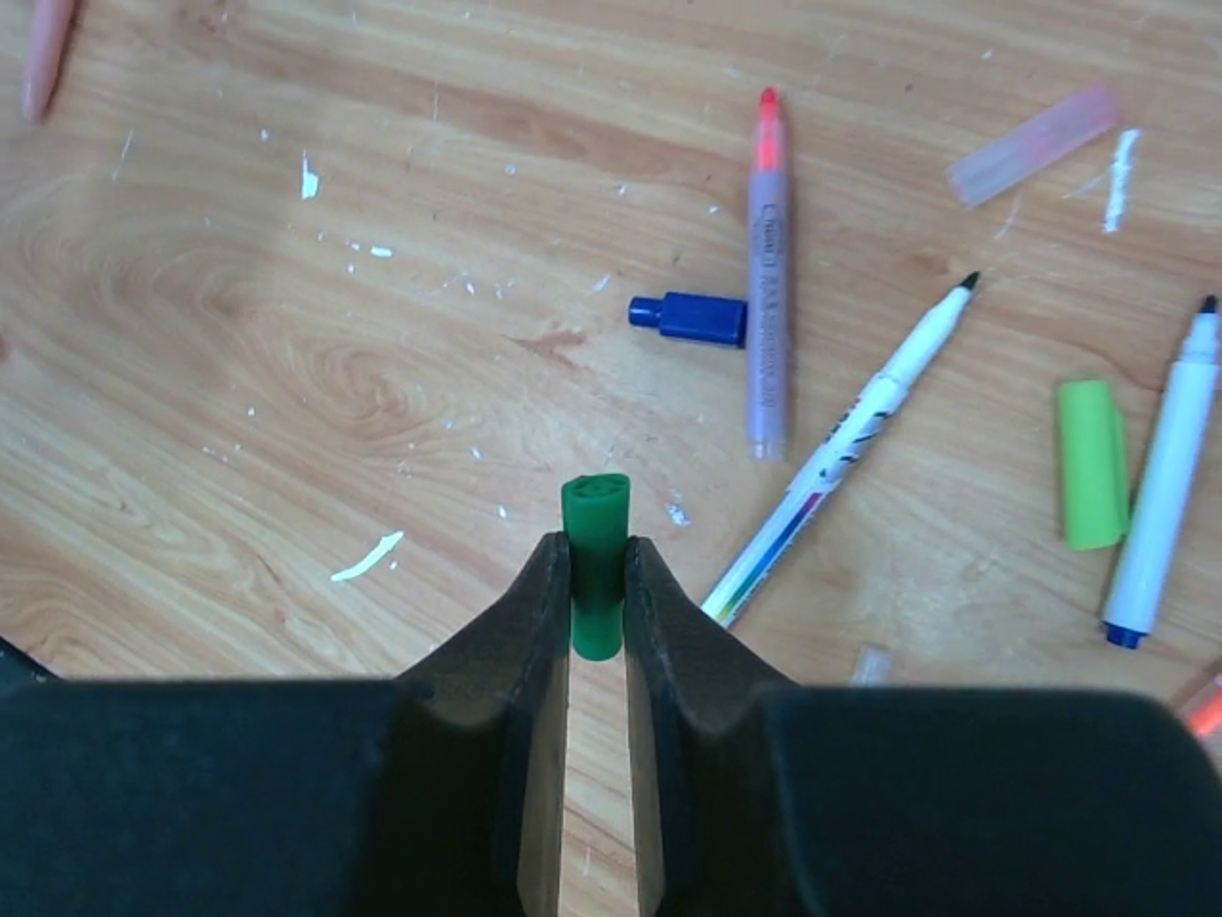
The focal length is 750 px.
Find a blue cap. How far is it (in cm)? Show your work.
Position in the image: (690, 316)
Edge pixels: (628, 307), (746, 324)
Size in the image = sqrt((746 - 628)^2 + (324 - 307)^2) = 119 px
Actual size ≈ 3.5 cm
Distance from the camera = focal length * actual size / size in the image = 750 * 3.5 / 119 = 22.1 cm
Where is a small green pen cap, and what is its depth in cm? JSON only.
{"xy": [592, 501], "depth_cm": 13.2}
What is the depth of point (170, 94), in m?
0.287
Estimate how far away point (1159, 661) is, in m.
0.184
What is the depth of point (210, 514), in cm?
28.1
